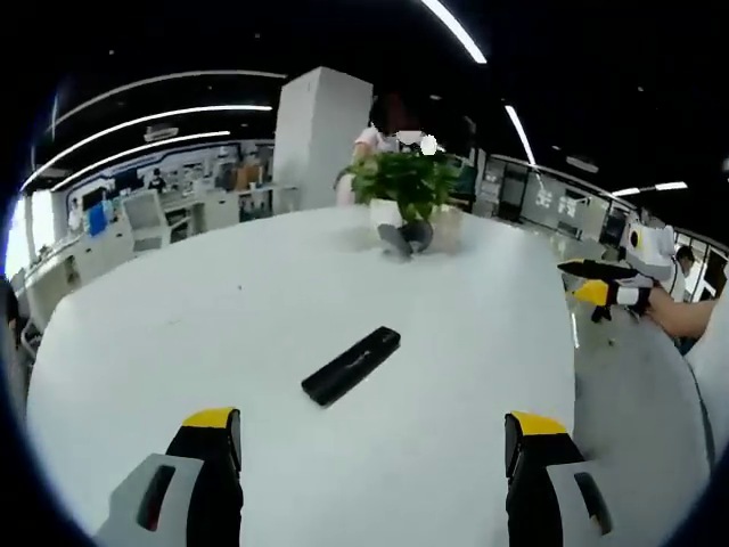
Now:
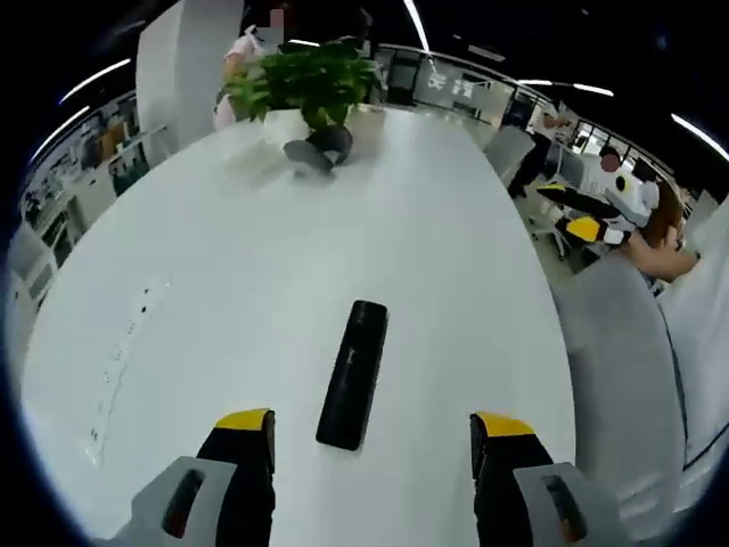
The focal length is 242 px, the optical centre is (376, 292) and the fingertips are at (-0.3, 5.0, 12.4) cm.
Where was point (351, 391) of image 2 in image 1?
[349, 371]
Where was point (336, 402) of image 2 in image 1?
[338, 374]
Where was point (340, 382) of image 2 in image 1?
[347, 364]
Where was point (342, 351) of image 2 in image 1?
[355, 348]
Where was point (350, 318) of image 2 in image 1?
[372, 334]
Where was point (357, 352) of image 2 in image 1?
[370, 353]
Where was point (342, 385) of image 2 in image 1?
[348, 367]
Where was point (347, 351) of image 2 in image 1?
[363, 351]
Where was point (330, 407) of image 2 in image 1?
[331, 375]
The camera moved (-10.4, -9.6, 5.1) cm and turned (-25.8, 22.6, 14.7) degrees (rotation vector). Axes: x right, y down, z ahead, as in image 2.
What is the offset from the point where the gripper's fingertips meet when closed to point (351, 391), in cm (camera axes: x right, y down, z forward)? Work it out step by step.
Match in image 1: (349, 371)
Lens distortion: small
Corrected for the turn = (349, 371) rotated by (25.8, -22.6, -14.7) degrees = (255, 279)
Parallax in y = 279 - 391 = -112 px
Pixels from centre = 279 - 292 = -13 px
Depth = (focal length × move down - pixels from centre × move ahead) / parallax = (242 × (-9.6) - (-13) × 5.1) / (-112) = (-2323.2 - (-66.3)) / (-112) = -2256.9 / (-112) = 20.2 cm
Right of the camera ≈ -2.2 cm
Down from the camera ≈ 8.7 cm
Offset = (right, down, depth) - fingertips = (-2.2, 8.7, 20.2) - (-0.3, 5.0, 12.4) = (-1.9, 3.7, 7.8) cm
Would the fingertips close on that exact spot? no
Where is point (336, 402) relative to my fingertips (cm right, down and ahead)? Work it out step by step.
Match in image 1: (338, 374)
Lens distortion: small
Corrected for the turn = (338, 374) rotated by (25.8, -22.6, -14.7) degrees = (244, 286)
Parallax in y = 286 - 402 = -116 px
Pixels from centre = 286 - 292 = -6 px
Depth = (focal length × move down - pixels from centre × move ahead) / parallax = (242 × (-9.6) - (-6) × 5.1) / (-116) = (-2323.2 - (-30.6)) / (-116) = -2292.6 / (-116) = 19.8 cm
Right of the camera ≈ -3.6 cm
Down from the camera ≈ 9.8 cm
Offset = (right, down, depth) - fingertips = (-3.6, 9.8, 19.8) - (-0.3, 5.0, 12.4) = (-3.3, 4.8, 7.4) cm
Would the fingertips close on that exact spot? no
